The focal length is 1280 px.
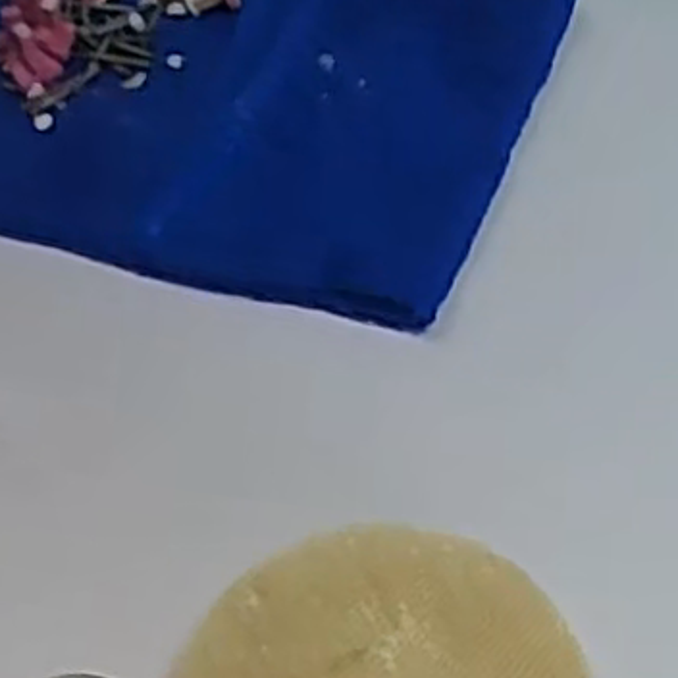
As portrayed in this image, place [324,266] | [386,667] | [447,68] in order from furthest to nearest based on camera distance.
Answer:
[447,68]
[324,266]
[386,667]

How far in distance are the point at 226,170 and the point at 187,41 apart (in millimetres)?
59

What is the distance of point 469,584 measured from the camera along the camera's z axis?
0.25 meters

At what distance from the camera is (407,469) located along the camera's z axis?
1.390 feet

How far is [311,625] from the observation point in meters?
0.24

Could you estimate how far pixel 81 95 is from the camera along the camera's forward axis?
359 millimetres

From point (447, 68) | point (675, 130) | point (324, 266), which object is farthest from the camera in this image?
point (675, 130)

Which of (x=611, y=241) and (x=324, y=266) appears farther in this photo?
(x=611, y=241)

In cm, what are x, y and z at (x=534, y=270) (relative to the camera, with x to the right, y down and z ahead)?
(6.3, -2.2, 41.5)

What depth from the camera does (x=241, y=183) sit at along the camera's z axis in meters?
0.33

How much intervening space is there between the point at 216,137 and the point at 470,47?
0.07 meters

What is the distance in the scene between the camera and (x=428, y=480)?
423 mm

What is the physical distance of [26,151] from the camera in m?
0.35

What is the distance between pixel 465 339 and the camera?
0.42m

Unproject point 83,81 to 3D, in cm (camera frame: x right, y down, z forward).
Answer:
(-7.0, -7.0, 36.2)

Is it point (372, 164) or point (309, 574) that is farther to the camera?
point (372, 164)

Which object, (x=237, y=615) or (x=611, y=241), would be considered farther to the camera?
(x=611, y=241)

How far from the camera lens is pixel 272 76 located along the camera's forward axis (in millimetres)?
357

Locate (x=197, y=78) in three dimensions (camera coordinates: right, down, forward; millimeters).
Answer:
(-39, -72, 361)

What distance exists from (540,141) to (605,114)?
0.02 meters

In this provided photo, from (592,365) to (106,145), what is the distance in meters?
0.17

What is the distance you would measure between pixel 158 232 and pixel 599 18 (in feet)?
0.56

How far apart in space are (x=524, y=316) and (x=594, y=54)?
0.281ft
